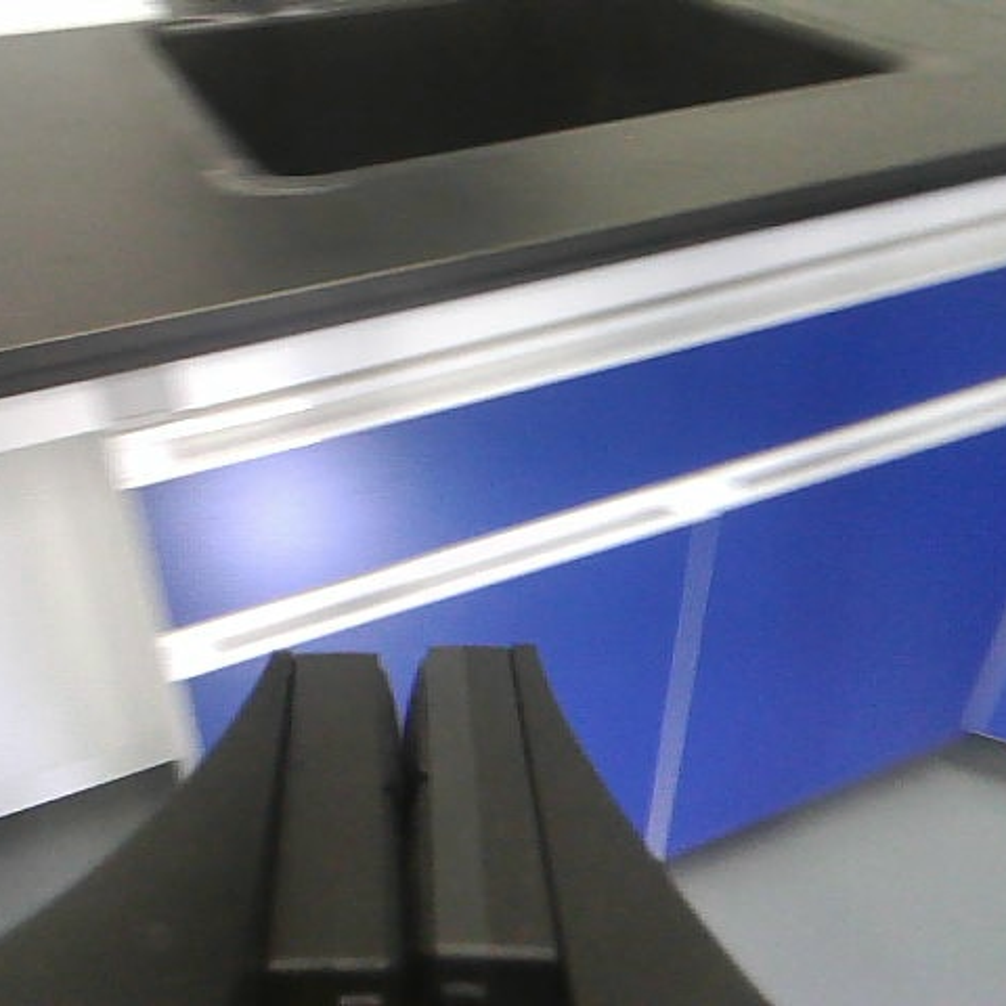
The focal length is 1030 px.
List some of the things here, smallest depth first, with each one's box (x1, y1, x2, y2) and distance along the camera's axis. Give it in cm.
blue cabinet: [189, 532, 687, 828]; 76.8 cm
black sink: [157, 0, 887, 176]; 98.1 cm

